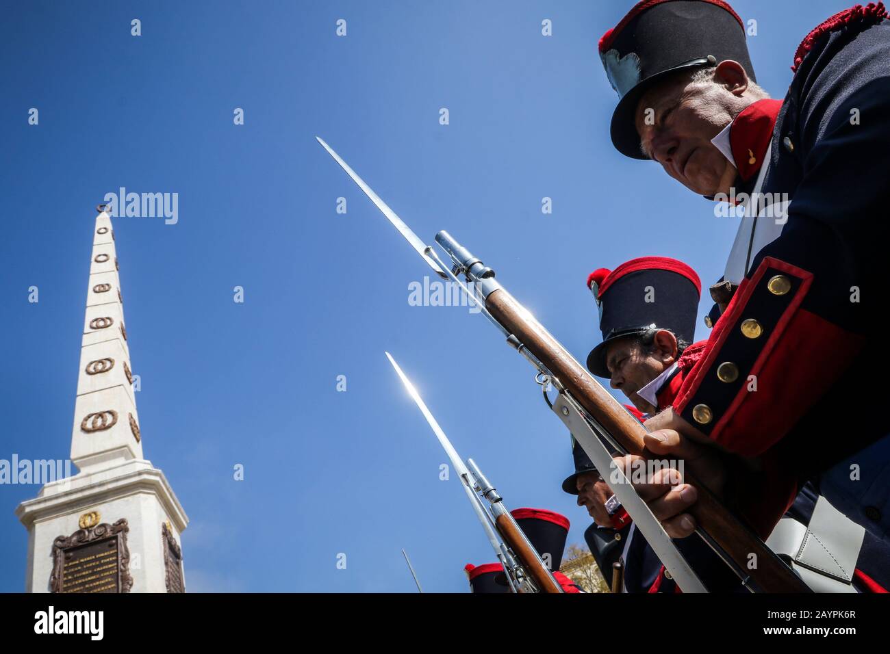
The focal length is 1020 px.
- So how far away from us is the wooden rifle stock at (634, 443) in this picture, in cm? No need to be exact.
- 153 cm
